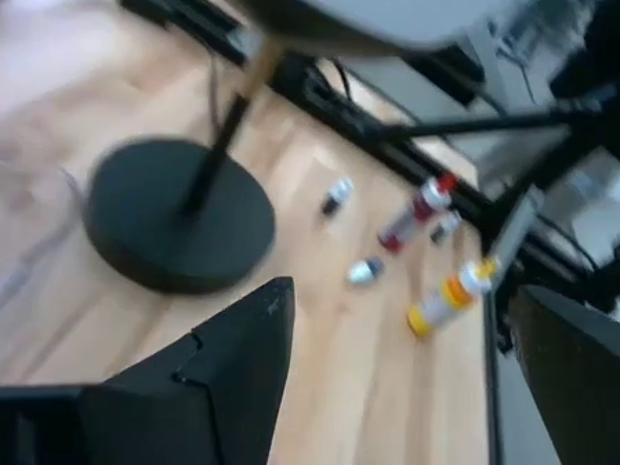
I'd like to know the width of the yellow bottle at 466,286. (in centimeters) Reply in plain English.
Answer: The width of the yellow bottle at 466,286 is 3.3 cm.
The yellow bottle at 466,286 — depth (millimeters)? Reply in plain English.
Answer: The distance from the camera to the yellow bottle at 466,286 is 423 mm.
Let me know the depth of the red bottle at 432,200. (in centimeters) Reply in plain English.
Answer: In this image, the depth of the red bottle at 432,200 is roughly 47.8 cm.
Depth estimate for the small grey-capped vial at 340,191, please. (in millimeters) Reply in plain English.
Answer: Relative to the camera, the small grey-capped vial at 340,191 sits at a depth of 489 mm.
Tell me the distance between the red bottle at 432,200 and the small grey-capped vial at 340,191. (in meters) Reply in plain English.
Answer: The segment joining the red bottle at 432,200 and the small grey-capped vial at 340,191 has a length of 0.100 m.
